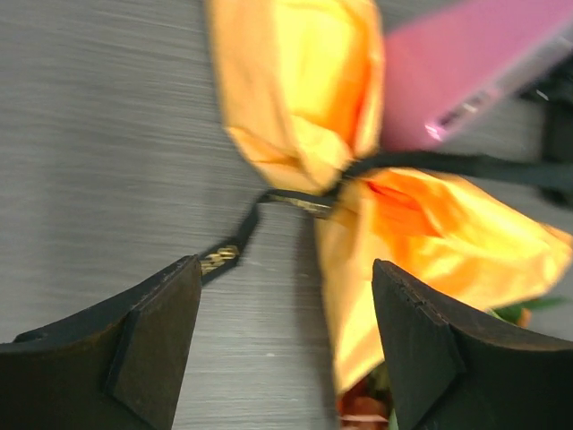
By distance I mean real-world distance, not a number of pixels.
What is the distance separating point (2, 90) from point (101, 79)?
7.1cm

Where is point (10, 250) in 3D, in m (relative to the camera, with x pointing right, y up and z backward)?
(-0.207, -0.027, -0.291)

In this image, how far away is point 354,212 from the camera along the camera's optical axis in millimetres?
289

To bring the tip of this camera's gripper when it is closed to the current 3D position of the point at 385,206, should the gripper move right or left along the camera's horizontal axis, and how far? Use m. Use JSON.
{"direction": "right", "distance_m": 0.073}

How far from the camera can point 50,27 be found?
30.3 cm

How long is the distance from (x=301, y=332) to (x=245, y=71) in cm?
22.0

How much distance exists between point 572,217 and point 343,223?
0.969ft

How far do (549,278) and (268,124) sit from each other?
0.798 feet

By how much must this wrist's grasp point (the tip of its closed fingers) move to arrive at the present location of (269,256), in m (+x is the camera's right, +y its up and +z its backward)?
(-0.014, -0.017, -0.186)

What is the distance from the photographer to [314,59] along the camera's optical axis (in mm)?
280

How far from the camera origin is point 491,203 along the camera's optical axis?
11.56 inches

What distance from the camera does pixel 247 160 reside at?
0.335m

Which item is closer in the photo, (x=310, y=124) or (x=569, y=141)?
(x=310, y=124)

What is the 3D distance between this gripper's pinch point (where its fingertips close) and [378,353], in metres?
0.138

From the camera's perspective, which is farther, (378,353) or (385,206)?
(385,206)

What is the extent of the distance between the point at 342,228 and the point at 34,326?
9.60 inches

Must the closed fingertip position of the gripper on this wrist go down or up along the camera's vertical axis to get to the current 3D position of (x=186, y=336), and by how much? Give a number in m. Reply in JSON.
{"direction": "down", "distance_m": 0.022}

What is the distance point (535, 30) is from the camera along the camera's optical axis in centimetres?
21.0

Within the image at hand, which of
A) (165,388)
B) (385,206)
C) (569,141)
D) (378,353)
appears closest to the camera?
(165,388)

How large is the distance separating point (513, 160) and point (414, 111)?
12.9 cm

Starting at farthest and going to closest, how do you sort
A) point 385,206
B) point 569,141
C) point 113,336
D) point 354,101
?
1. point 569,141
2. point 354,101
3. point 385,206
4. point 113,336

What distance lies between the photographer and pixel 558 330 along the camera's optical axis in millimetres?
403

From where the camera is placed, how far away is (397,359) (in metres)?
0.113

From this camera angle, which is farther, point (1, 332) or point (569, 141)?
point (569, 141)

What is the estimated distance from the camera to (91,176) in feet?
1.003

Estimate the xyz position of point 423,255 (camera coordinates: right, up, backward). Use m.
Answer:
(0.108, -0.032, -0.303)

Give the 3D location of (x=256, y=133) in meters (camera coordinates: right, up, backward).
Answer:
(-0.023, 0.063, -0.300)
